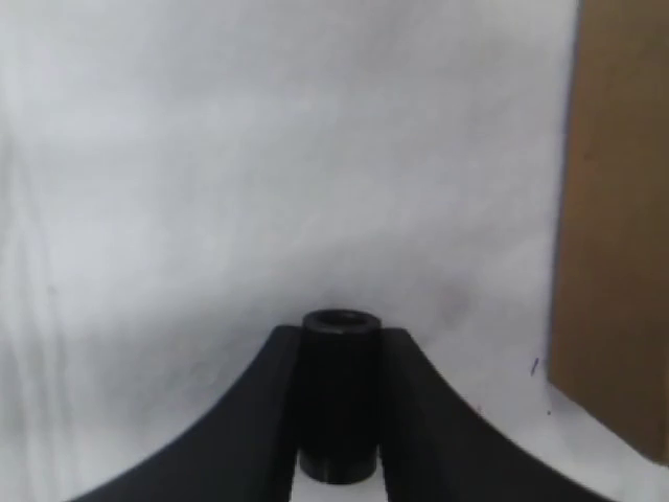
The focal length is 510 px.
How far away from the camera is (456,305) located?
13.0 centimetres

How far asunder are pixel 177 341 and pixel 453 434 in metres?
0.071

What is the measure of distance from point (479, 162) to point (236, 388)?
0.077 m

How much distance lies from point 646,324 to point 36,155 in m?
0.126

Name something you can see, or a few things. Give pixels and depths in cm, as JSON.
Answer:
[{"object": "black sleeve", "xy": [340, 419], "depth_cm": 10.3}, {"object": "cardboard box", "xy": [617, 231], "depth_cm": 10.4}]

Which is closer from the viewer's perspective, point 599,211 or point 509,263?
point 599,211

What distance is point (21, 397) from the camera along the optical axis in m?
0.118

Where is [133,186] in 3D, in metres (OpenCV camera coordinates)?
(-0.045, -0.009, 0.115)

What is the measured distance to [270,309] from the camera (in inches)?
4.86

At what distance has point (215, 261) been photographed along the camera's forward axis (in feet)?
0.394

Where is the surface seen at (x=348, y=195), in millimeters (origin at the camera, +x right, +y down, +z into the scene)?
(3, -8, 122)

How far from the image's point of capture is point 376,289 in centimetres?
12.7

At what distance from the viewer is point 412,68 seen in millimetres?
120

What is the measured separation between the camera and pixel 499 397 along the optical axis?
0.445 feet

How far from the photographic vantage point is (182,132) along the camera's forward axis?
0.115m

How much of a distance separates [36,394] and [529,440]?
0.123 meters
